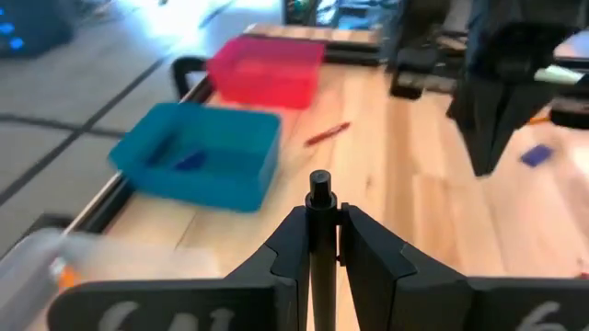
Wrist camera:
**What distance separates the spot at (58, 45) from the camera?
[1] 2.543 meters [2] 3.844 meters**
1

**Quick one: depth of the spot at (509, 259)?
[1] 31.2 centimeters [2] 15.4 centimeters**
1

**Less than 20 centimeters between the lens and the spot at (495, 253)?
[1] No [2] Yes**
1

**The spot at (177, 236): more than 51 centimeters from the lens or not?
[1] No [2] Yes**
1

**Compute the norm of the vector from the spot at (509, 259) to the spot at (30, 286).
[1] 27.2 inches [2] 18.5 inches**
2

